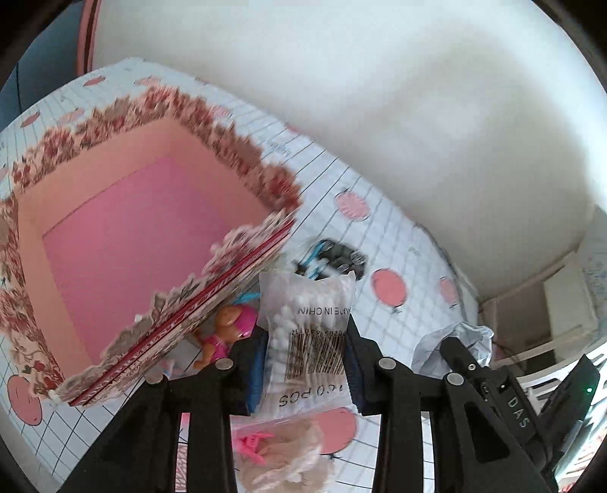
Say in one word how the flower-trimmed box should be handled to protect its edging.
Gently
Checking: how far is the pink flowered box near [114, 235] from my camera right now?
196 mm or so.
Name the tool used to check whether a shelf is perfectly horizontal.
A spirit level
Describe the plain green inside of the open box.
The inside of the open box is pink, not green.
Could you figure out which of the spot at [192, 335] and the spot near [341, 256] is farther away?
It's the spot near [341, 256].
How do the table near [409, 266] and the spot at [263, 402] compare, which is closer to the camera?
Closer: the spot at [263, 402]
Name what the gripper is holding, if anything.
A clear plastic bag of white-tipped sticks
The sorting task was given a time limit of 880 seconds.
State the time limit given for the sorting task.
880 seconds
